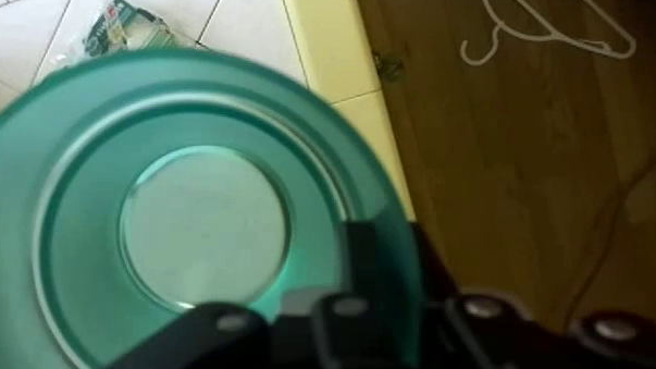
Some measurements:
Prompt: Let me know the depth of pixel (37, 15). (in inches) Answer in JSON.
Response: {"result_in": 25.1}

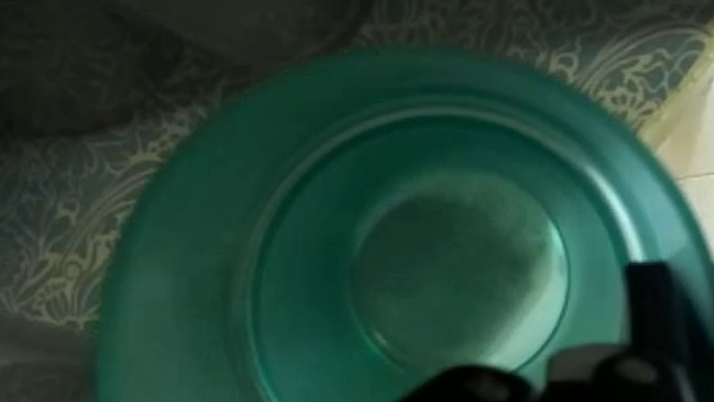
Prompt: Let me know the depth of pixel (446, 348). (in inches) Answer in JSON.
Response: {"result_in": 7.4}

